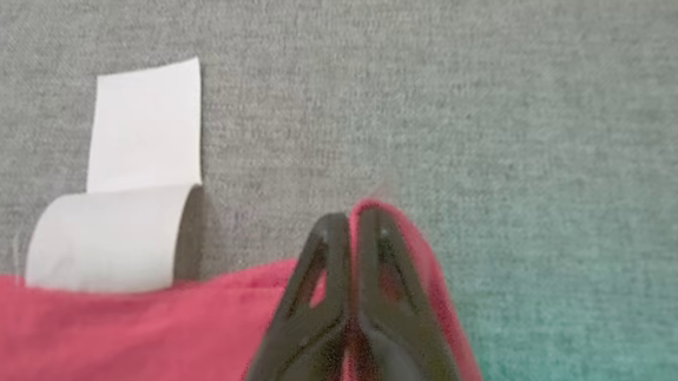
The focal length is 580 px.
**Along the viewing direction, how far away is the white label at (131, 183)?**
It's about 5.1 in away.

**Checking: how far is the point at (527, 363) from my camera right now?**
Its depth is about 4.1 in.

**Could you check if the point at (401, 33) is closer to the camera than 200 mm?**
Yes.

